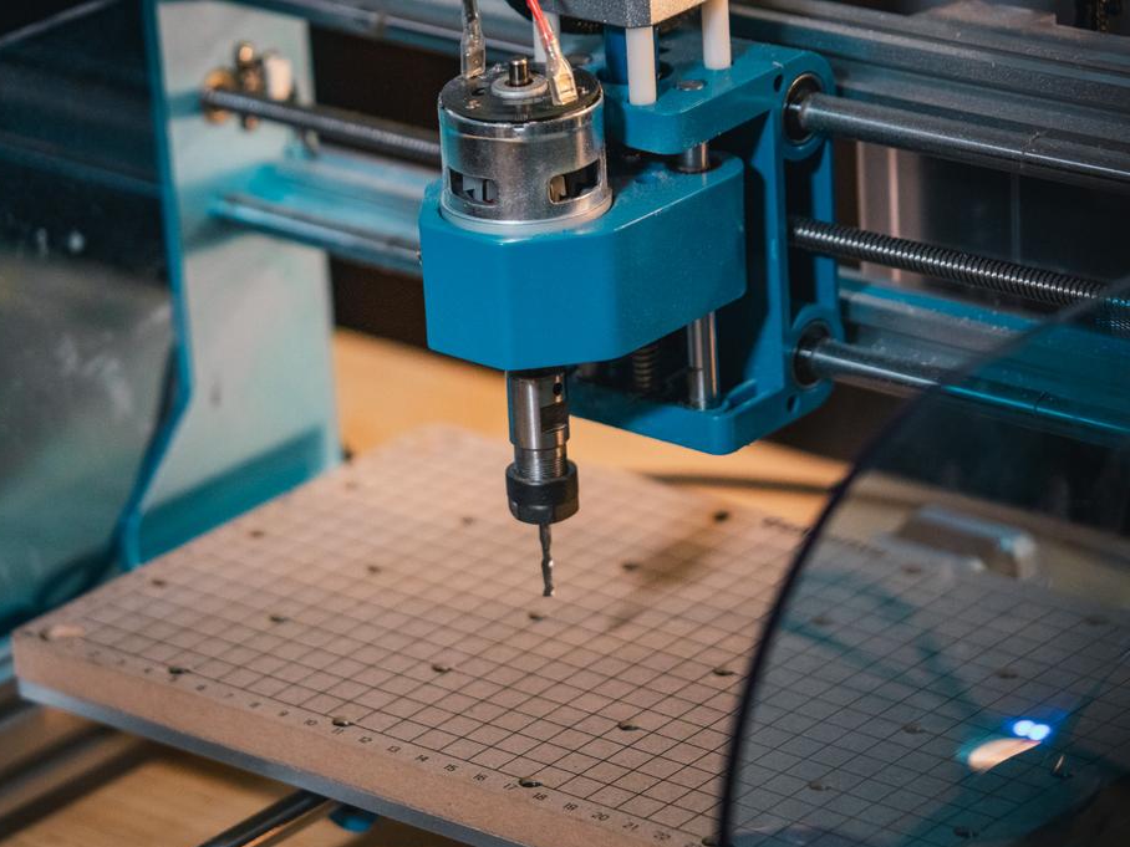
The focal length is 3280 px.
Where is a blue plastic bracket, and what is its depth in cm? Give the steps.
Location: (588, 274)
Edges: (426, 317), (741, 234)
Span in pixels = √((741 − 426)² + (317 − 234)²) = 326 px
Real span ≈ 8.6 cm
Distance from the camera = focal length × real span ÷ span in pixels = 3280 × 8.6 ÷ 326 = 86.5 cm
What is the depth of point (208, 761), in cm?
105.9
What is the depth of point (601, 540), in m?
1.096
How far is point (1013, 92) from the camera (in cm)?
93.5
